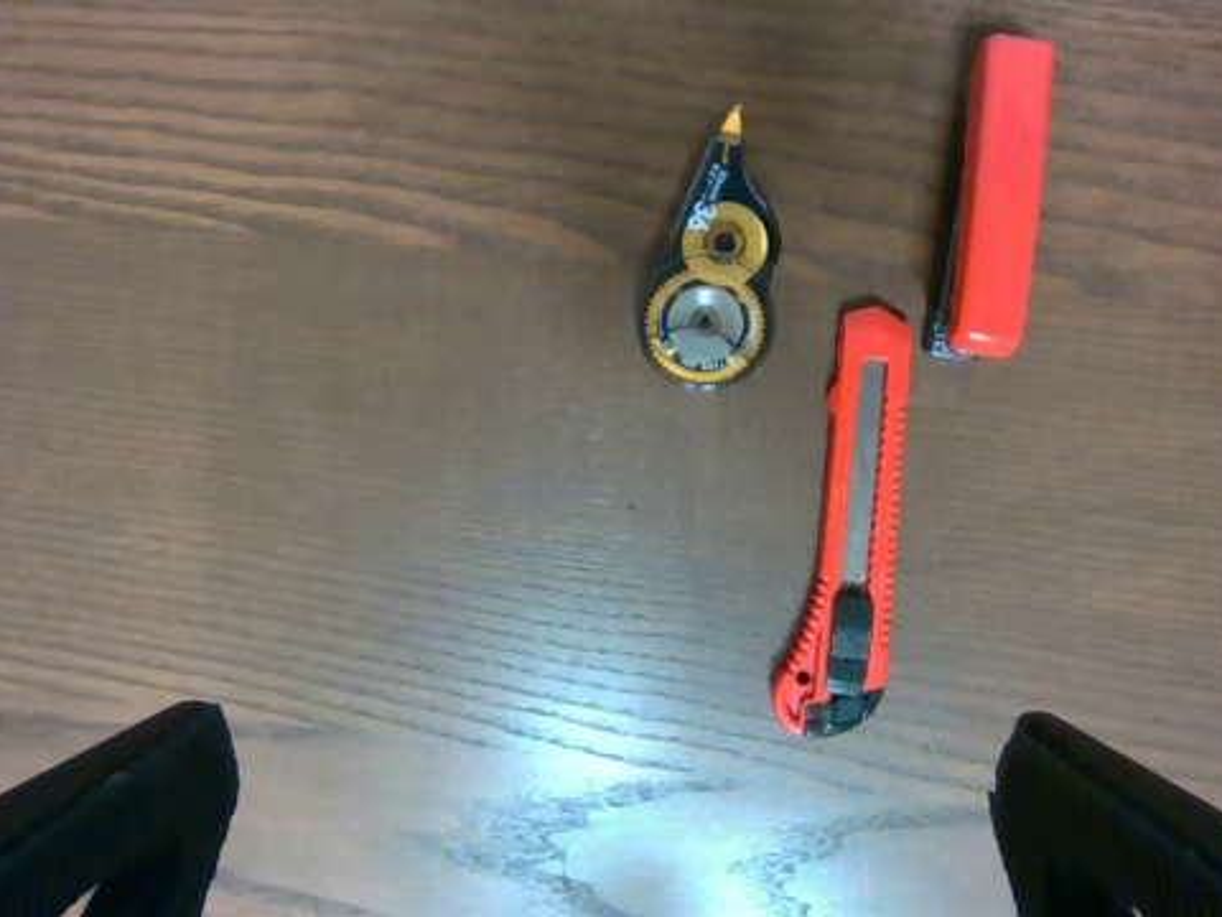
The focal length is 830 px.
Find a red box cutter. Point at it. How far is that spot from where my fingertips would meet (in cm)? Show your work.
Where the fingertips would meet: at (602, 752), depth ~ 9.5 cm
Red box cutter: at (833, 671), depth ~ 28.2 cm
Forward = object depth - fingertip depth = 28.2 - 9.5 = 18.7 cm
Right of the fingertips ~ 7.7 cm
Down from the fingertips ~ 3.8 cm
Total distance = sqrt(forward**2 + right**2 + down**2) = sqrt(18.7**2 + 7.7**2 + 3.8**2) = 20.6 cm
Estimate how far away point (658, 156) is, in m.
0.297
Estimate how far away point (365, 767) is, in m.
0.308
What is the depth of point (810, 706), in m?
0.285
